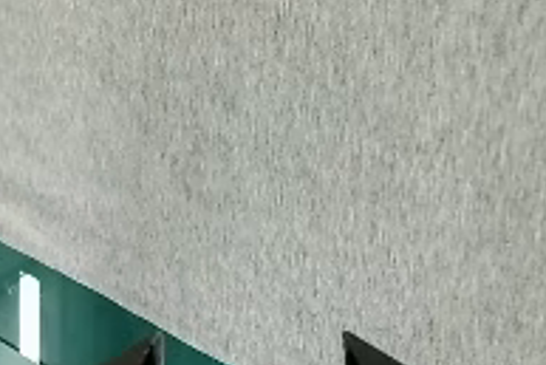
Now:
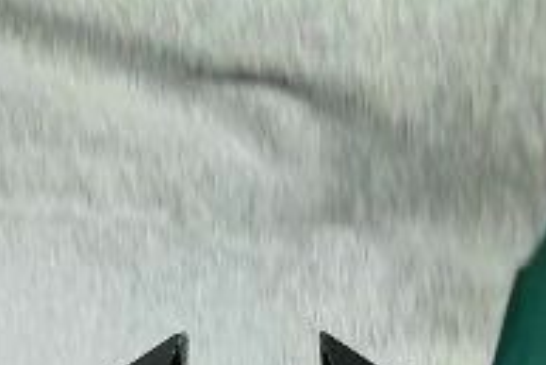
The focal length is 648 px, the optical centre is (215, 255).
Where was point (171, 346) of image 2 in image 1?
on the gripper
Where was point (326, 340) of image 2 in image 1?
on the gripper
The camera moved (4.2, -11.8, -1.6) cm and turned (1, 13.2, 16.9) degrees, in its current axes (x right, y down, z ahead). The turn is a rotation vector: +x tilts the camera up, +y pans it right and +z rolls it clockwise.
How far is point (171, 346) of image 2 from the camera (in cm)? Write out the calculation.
Match in image 1: it moves with the camera, so can't triangulate
Depth ~ 15.8 cm
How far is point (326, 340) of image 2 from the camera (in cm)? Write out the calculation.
Match in image 1: it moves with the camera, so can't triangulate
Depth ~ 15.9 cm
